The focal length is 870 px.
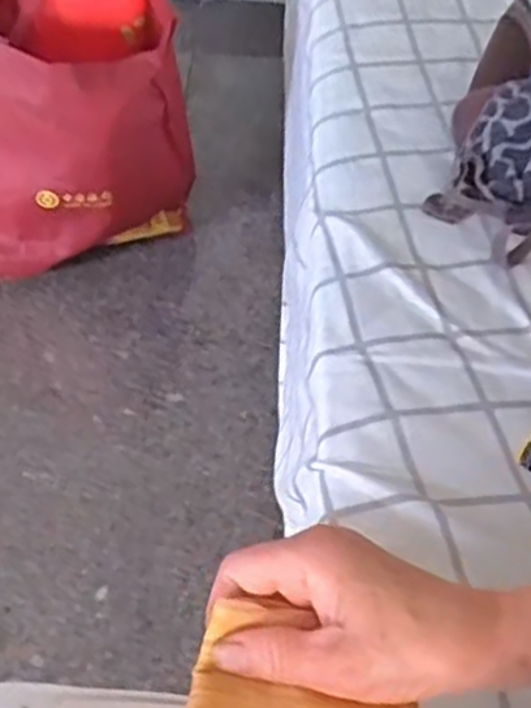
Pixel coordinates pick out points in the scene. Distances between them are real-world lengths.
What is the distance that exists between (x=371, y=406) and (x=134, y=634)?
43.1cm

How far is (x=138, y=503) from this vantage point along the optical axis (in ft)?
3.190

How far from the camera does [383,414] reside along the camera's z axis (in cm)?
57.5

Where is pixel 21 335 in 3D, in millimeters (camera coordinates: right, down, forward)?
(-323, -24, 1146)

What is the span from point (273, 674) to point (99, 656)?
0.563m

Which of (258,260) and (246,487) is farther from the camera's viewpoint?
(258,260)

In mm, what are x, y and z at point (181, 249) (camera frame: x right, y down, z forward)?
(-124, -153, 1285)

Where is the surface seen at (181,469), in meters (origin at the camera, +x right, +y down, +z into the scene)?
(-0.098, 0.135, 1.006)

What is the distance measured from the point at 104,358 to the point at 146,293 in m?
0.140

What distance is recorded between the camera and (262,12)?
1860 millimetres

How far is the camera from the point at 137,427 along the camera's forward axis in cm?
104.8

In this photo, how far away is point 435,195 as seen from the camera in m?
0.706

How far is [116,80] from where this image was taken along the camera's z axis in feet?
3.441

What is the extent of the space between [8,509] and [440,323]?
1.858ft

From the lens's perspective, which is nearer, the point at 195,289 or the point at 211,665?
the point at 211,665

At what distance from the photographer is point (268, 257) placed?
1.251 metres

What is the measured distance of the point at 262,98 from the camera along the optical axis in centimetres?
147.9

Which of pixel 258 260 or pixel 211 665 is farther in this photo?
pixel 258 260

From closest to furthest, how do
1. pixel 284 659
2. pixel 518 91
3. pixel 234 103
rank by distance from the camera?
pixel 284 659 → pixel 518 91 → pixel 234 103

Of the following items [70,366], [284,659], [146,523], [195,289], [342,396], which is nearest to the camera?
[284,659]

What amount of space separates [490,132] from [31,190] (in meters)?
0.635

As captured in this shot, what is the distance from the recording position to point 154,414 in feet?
3.487

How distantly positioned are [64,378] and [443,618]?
0.837 metres
